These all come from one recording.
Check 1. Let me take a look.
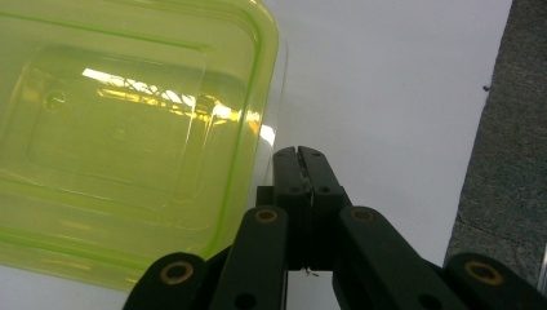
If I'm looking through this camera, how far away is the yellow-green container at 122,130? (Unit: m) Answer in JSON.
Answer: {"answer_m": 0.146}
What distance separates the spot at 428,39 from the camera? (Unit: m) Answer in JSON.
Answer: {"answer_m": 0.172}
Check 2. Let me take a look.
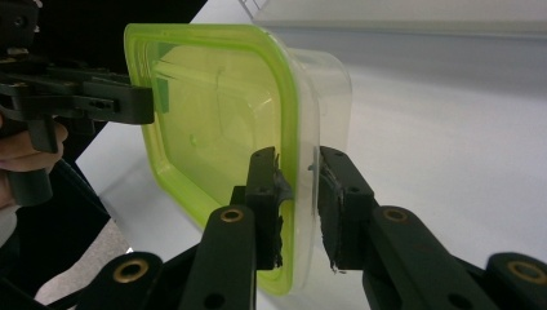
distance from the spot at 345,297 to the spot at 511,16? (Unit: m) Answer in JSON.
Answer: {"answer_m": 0.215}
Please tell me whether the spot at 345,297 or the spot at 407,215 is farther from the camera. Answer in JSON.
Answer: {"answer": "spot at 345,297"}
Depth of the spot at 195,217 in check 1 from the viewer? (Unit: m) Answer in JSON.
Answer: {"answer_m": 0.136}
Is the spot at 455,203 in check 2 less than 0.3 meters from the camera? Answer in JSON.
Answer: {"answer": true}
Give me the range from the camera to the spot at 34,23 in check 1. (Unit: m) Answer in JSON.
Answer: {"answer_m": 0.165}
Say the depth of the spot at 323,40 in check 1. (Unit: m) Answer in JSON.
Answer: {"answer_m": 0.170}
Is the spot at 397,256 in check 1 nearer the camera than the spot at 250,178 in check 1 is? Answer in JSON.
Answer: {"answer": true}
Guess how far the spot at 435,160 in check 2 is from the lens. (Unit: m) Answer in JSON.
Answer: {"answer_m": 0.181}
